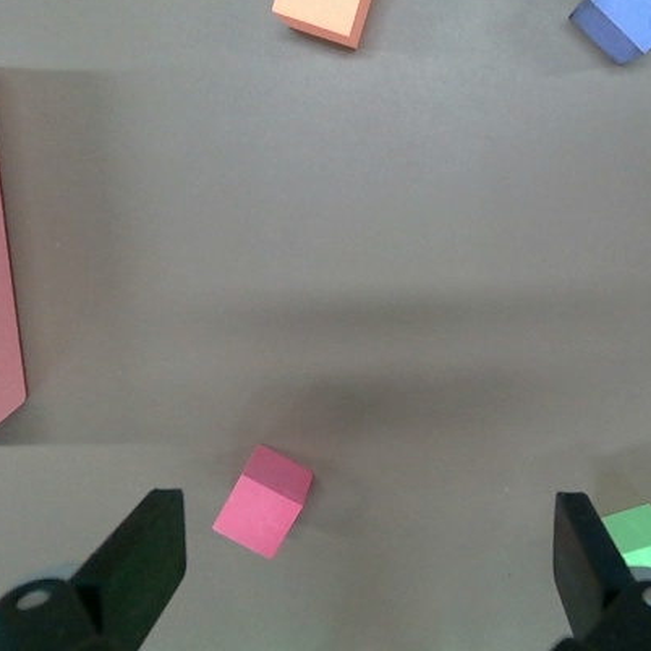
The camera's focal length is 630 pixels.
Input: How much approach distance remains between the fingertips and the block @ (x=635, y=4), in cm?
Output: 31.8
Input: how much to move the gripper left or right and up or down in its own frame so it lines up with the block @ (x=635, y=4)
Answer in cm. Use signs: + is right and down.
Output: (17.5, -23.1)
